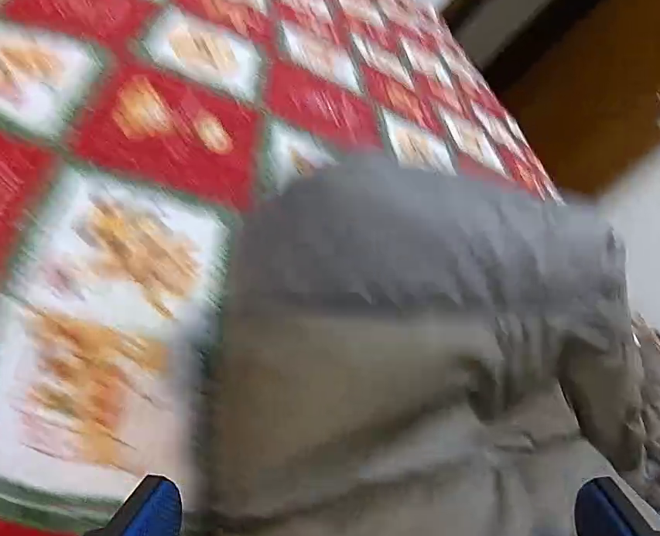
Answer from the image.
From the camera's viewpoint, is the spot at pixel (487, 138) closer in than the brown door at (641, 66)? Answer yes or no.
yes
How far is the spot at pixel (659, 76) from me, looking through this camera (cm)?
around 170.6 cm
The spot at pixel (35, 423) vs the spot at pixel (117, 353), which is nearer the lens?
the spot at pixel (35, 423)
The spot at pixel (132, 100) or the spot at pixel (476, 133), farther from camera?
the spot at pixel (476, 133)
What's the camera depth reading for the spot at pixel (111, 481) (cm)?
around 11.8 cm
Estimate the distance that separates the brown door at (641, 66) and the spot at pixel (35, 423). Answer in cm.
around 253.2 cm
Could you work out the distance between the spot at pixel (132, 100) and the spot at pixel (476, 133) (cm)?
around 41.9 cm
